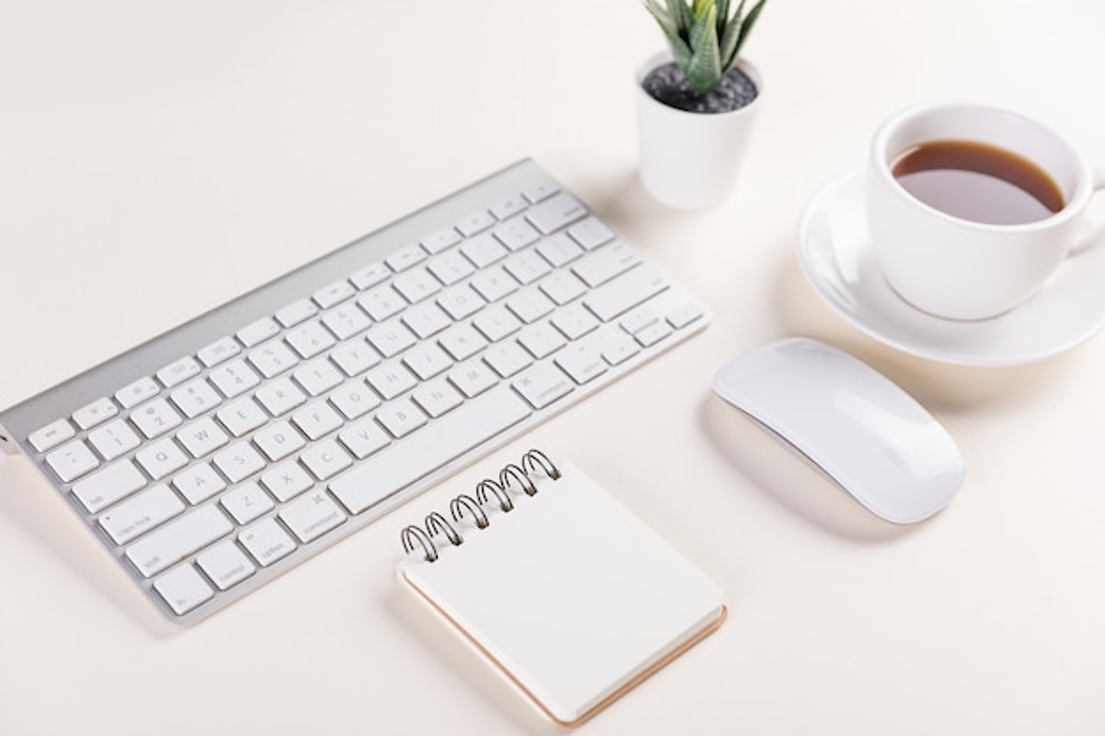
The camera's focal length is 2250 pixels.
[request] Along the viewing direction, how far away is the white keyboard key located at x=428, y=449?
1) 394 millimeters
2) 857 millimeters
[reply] 2
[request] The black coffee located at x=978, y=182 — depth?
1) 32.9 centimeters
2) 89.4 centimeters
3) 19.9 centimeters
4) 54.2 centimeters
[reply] 2
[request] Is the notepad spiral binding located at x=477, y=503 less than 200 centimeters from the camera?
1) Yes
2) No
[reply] 1
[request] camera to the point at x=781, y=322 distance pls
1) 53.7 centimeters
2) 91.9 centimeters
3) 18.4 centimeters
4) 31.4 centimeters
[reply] 2
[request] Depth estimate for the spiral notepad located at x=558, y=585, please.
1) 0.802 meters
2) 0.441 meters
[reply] 1
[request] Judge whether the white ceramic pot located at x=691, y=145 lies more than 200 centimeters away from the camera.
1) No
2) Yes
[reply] 1
